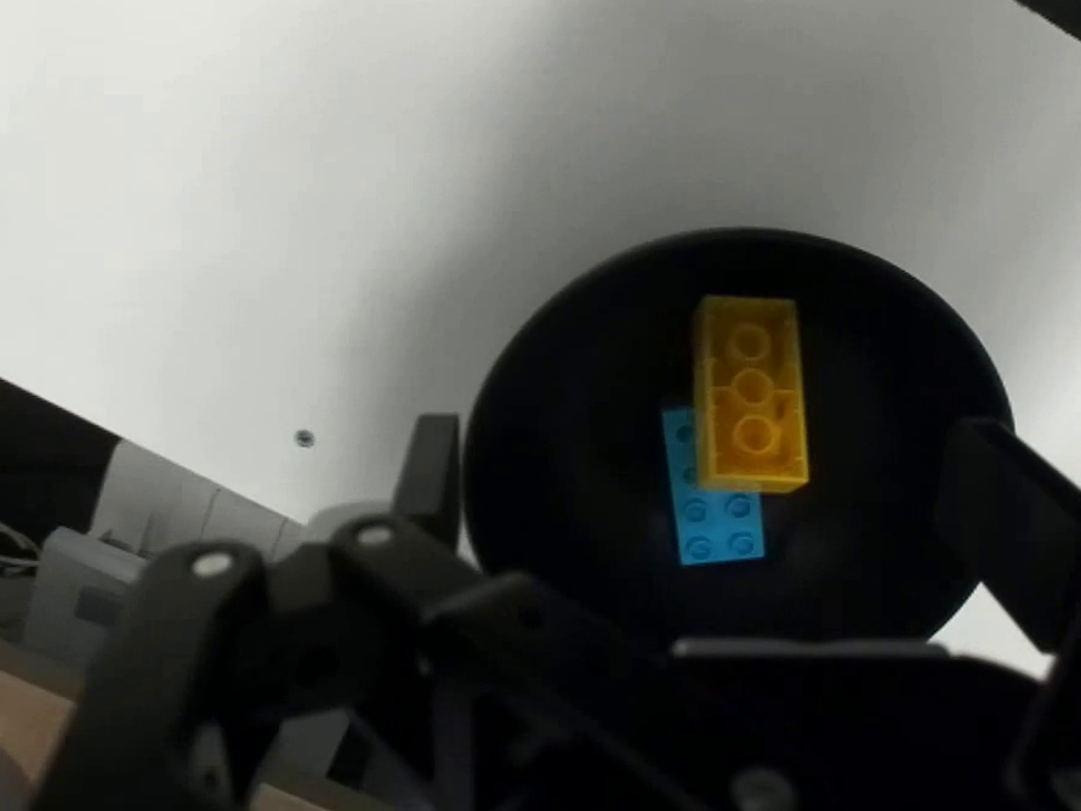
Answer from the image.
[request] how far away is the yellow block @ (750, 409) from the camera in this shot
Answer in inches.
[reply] Its depth is about 11.1 in.
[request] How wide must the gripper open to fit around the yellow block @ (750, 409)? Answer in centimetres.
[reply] 3.4 cm or so.
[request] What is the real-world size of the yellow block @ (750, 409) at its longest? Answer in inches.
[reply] Roughly 2.4 in.
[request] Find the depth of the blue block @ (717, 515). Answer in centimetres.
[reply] Roughly 33.1 cm.
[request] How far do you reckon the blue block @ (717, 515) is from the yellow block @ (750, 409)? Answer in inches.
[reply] 2.4 in
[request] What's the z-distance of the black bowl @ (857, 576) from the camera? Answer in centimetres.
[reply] 32.3 cm or so.
